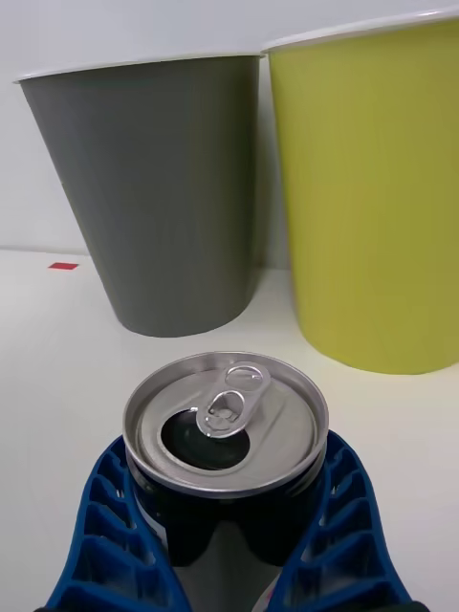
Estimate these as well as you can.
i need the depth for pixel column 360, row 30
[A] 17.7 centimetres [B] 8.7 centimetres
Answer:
A
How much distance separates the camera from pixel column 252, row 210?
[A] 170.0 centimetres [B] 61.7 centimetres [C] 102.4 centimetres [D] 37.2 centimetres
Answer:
D
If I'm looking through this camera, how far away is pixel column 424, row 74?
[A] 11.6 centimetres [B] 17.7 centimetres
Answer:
B
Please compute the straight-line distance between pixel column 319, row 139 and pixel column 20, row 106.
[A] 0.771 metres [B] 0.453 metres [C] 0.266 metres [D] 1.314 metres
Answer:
B
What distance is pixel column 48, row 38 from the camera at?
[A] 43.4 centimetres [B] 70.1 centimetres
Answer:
A
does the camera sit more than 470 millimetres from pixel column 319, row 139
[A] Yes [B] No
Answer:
B
